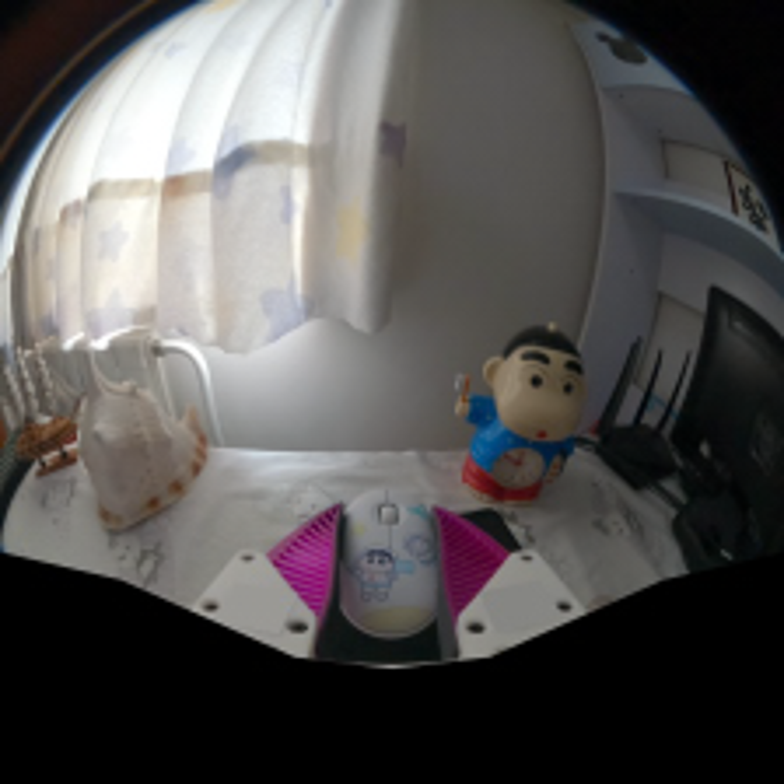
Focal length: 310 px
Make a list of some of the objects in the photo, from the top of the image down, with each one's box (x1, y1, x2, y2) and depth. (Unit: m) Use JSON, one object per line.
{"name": "cartoon boy figurine", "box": [455, 322, 584, 504], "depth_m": 0.283}
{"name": "black wireless router", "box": [595, 340, 690, 490], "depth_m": 0.437}

